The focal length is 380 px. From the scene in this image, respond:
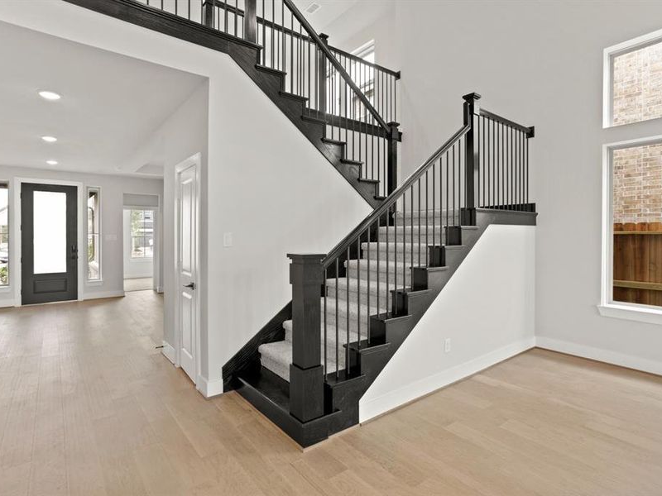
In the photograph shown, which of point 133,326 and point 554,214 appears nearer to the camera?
point 554,214

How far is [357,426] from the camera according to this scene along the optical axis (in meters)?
2.66

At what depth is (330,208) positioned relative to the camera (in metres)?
4.01

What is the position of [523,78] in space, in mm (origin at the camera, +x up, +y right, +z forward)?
(2064, 2346, 4560)

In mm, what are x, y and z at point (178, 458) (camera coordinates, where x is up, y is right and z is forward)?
(-1280, -928, 2307)

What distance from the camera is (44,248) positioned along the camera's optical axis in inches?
298

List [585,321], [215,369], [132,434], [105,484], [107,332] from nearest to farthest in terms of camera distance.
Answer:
1. [105,484]
2. [132,434]
3. [215,369]
4. [585,321]
5. [107,332]

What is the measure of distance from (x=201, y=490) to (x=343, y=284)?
2.02 meters

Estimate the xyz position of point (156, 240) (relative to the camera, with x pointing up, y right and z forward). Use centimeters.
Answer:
(18, -457, 996)

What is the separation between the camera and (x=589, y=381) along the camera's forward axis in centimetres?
341

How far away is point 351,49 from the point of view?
23.8 ft

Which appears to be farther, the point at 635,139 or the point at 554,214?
the point at 554,214

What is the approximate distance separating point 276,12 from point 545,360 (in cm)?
746

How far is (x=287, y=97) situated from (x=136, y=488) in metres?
3.24

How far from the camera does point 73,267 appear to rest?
25.8 feet

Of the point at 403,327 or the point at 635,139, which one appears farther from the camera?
the point at 635,139

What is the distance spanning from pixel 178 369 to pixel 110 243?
18.3ft

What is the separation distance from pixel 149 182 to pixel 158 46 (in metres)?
6.46

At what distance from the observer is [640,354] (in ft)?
12.0

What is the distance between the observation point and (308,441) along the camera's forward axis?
2393mm

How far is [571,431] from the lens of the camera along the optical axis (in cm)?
256

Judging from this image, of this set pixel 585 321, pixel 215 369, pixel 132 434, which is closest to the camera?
pixel 132 434

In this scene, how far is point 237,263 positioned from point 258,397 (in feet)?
3.70
